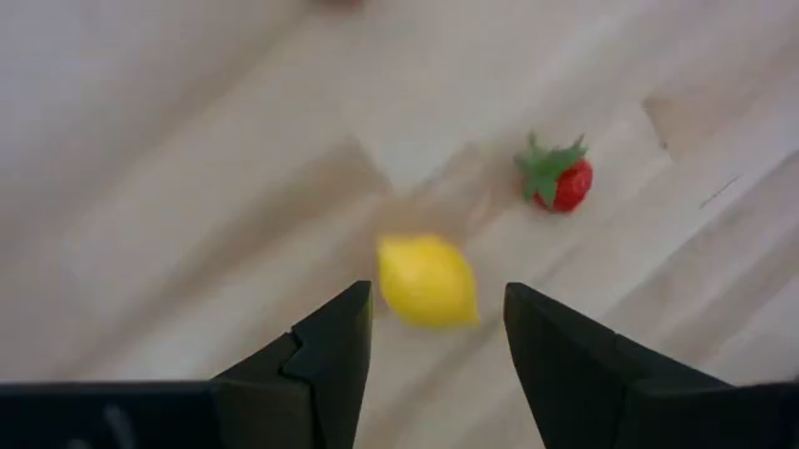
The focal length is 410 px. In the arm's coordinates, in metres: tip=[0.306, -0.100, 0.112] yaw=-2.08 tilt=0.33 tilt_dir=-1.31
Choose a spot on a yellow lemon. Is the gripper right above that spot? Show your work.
Yellow lemon: pixel (427, 281)
Going straight down, the gripper lands at: (370, 236)
Offset right in the image ≈ 0.022 m
Offset up in the image ≈ -0.017 m
Image right, in the arm's axes = (cos(yaw), sin(yaw)) = (cos(-2.08), sin(-2.08)) = (-0.487, -0.873)
Image up, in the arm's axes = (-sin(yaw), cos(yaw)) = (0.873, -0.487)
Move = offset right × image right + offset up × image up = 0.022 × (-0.487, -0.873) + (-0.017) × (0.873, -0.487) = (-0.026, -0.011) m
New position = tip + move = (0.306, -0.100) + (-0.026, -0.011) = (0.280, -0.111) m
Distance to move = √((-0.026)² + (-0.011)²) = 0.028 m
Lined up (within 0.02 m)? 0.028 ≥ 0.02, so no
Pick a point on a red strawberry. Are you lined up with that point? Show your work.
Red strawberry: pixel (558, 177)
Going straight down, the gripper lands at: (370, 236)
Offset right in the image ≈ 0.097 m
Offset up in the image ≈ 0.032 m
Image right, in the arm's axes = (cos(yaw), sin(yaw)) = (cos(-2.08), sin(-2.08)) = (-0.487, -0.873)
Image up, in the arm's axes = (-sin(yaw), cos(yaw)) = (0.873, -0.487)
Move = offset right × image right + offset up × image up = 0.097 × (-0.487, -0.873) + 0.032 × (0.873, -0.487) = (-0.019, -0.100) m
New position = tip + move = (0.306, -0.100) + (-0.019, -0.100) = (0.287, -0.200) m
Distance to move = √((-0.019)² + (-0.100)²) = 0.102 m
Lined up (within 0.02 m)? 0.102 ≥ 0.02, so no
